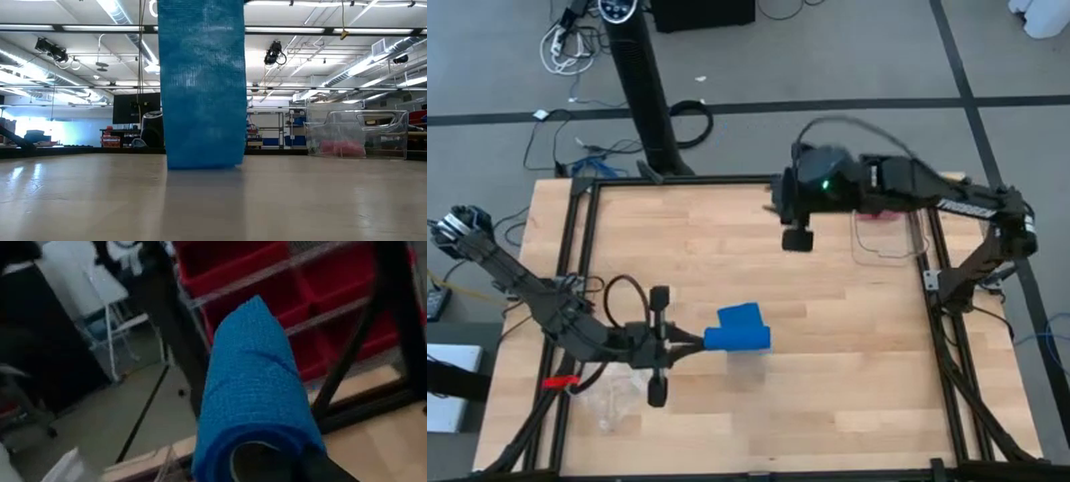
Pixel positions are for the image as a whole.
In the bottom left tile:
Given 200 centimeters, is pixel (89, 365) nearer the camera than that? No
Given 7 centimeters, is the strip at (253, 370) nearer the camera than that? No
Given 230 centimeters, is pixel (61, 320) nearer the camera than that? No
